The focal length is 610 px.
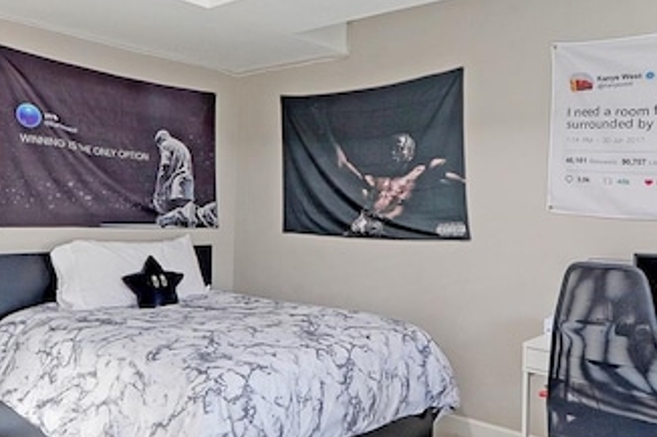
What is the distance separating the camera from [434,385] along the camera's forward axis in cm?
309

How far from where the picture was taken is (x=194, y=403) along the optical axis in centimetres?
215

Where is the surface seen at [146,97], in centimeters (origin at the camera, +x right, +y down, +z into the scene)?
(-123, -83, 425)

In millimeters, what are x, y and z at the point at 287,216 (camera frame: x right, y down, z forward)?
(-285, -18, 4417)

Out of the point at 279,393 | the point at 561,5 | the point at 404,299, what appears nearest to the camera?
the point at 279,393

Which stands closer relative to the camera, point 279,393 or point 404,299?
point 279,393

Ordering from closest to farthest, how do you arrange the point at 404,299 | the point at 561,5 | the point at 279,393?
the point at 279,393 → the point at 561,5 → the point at 404,299

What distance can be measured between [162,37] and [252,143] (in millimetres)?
1138

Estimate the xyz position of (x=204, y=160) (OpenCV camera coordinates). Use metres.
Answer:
(-0.91, -0.44, 4.59)

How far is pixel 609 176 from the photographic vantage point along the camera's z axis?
2841 millimetres

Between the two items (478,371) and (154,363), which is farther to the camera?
(478,371)

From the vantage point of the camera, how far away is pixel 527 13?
125 inches

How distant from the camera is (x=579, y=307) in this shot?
206cm

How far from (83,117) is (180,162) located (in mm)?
747

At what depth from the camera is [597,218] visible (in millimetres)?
2901

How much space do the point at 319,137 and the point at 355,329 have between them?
164cm

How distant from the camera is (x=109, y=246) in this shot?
3822 mm

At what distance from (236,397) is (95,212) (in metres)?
2.22

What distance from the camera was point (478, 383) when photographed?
3.38 m

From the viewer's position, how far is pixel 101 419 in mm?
2486

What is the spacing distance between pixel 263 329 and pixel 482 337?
125 centimetres

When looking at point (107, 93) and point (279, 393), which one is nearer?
point (279, 393)

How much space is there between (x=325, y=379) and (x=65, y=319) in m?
1.53
